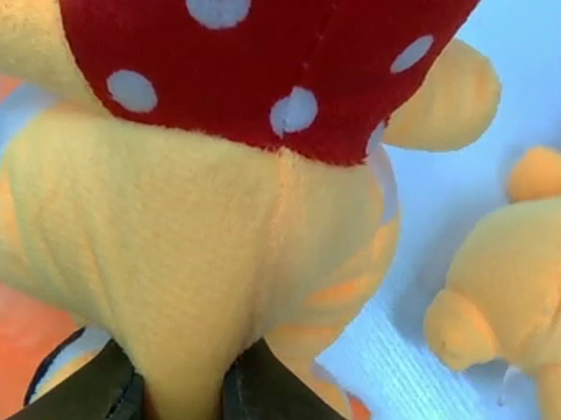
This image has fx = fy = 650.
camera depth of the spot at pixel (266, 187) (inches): 4
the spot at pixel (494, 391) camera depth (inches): 14
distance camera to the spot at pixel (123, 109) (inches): 4
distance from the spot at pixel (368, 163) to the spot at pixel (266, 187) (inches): 1
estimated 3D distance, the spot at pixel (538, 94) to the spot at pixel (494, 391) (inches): 7
